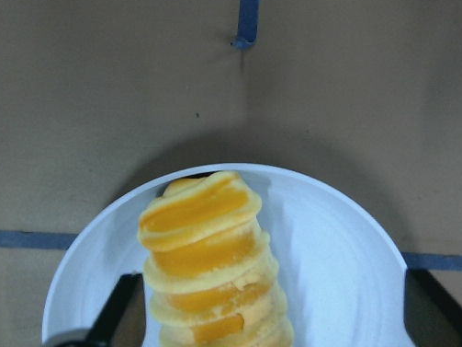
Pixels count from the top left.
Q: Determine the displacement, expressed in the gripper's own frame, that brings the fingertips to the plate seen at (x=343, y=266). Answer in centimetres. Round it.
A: right: 5 cm, down: 3 cm, forward: 8 cm
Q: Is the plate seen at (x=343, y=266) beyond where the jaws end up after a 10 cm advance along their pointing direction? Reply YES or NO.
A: NO
